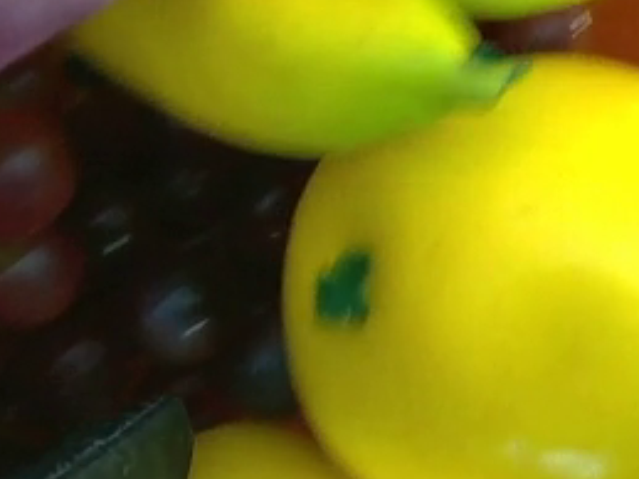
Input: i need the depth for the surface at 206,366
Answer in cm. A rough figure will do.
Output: 18 centimetres
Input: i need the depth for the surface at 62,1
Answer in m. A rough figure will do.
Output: 0.11 metres
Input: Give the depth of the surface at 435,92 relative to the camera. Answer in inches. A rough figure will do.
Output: 5 inches
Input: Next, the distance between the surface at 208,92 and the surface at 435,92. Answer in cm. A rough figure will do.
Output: 3 centimetres
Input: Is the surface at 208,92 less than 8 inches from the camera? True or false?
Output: true
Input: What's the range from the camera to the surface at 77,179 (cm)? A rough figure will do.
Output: 17 centimetres
